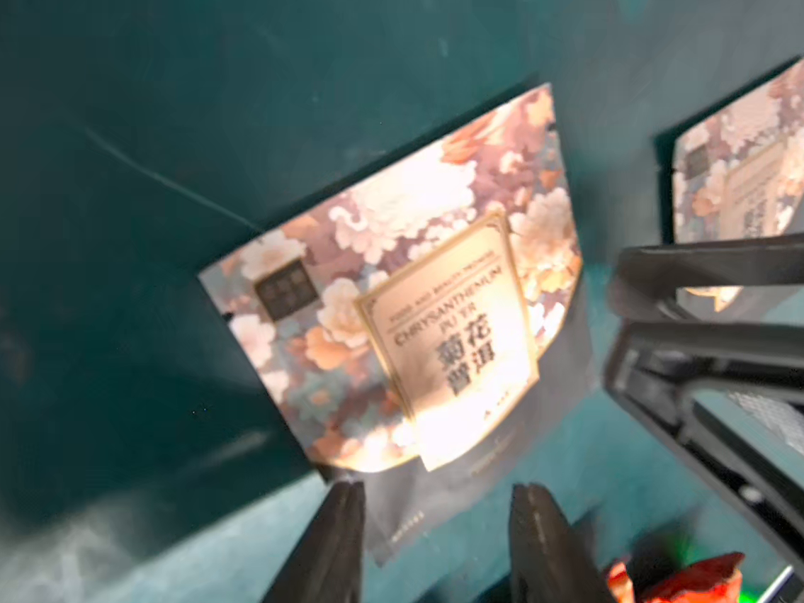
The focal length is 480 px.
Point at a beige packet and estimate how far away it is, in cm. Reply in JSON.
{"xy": [408, 310], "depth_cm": 10.3}
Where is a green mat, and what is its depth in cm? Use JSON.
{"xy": [63, 126], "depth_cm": 6.6}
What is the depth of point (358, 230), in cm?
9.2
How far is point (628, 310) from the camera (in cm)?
13.2
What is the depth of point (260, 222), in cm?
8.3
